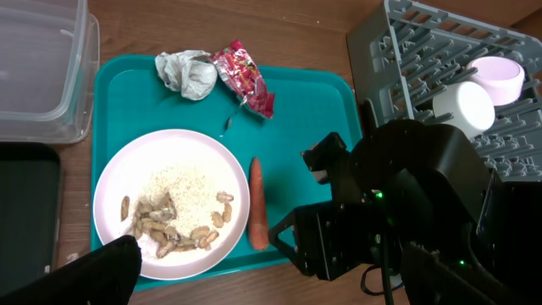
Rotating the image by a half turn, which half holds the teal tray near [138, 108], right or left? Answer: right
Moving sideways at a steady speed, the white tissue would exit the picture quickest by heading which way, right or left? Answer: left
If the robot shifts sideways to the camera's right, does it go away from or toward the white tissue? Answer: away from
